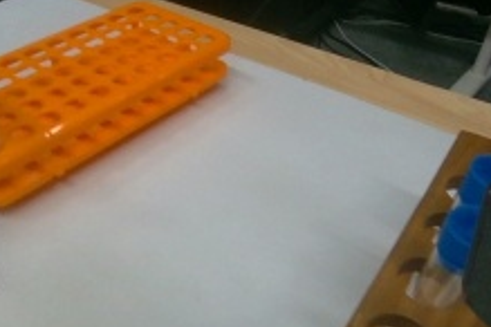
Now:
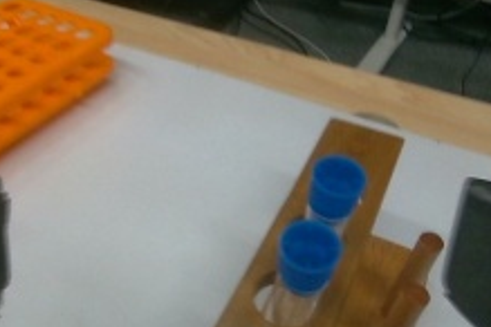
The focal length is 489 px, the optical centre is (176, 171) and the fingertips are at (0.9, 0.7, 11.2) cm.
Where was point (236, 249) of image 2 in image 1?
[349, 252]
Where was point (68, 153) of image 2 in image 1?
[182, 147]
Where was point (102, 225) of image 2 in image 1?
[216, 215]
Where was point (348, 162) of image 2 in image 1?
out of view
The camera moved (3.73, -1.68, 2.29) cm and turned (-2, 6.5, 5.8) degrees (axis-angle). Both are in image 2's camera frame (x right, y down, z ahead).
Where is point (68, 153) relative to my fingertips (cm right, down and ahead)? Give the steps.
Same point in image 1: (182, 147)
Lens distortion: small
With the camera's turn undone = (182, 147) rotated by (2, -6.5, -5.8) degrees = (123, 132)
Disparity in x = 123 - 68 = 55 px
Pixels from centre = 123 - 176 = -53 px
Depth = (focal length * move right - pixels from centre * move ahead) / disparity = (489 * 3.73 - (-53) * 2.29) / 55 = (1823.97 - (-121.37)) / 55 = 1945.34 / 55 = 35.4 cm
Right of the camera = (x - centre x) * depth / focal length = (68 - 176) * 35.4 / 489 = -7.8 cm
Down from the camera = (y - centre y) * depth / focal length = (153 - 171) * 35.4 / 489 = -1.3 cm
Offset = (right, down, depth) - fingertips = (-7.8, -1.3, 35.4) - (0.9, 0.7, 11.2) = (-8.7, -2.0, 24.2) cm
Between the fingers? no
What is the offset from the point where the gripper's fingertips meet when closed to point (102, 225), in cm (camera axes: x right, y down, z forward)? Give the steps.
Same point in image 1: (216, 215)
Lens distortion: small
With the camera's turn undone = (216, 215) rotated by (2, -6.5, -5.8) degrees = (164, 196)
Disparity in x = 164 - 102 = 62 px
Pixels from centre = 164 - 176 = -12 px
Depth = (focal length * move right - pixels from centre * move ahead) / disparity = (489 * 3.73 - (-12) * 2.29) / 62 = (1823.97 - (-27.48)) / 62 = 1851.45 / 62 = 29.9 cm
Right of the camera = (x - centre x) * depth / focal length = (102 - 176) * 29.9 / 489 = -4.5 cm
Down from the camera = (y - centre y) * depth / focal length = (225 - 171) * 29.9 / 489 = 3.3 cm
Offset = (right, down, depth) - fingertips = (-4.5, 3.3, 29.9) - (0.9, 0.7, 11.2) = (-5.4, 2.6, 18.7) cm
Between the fingers? no
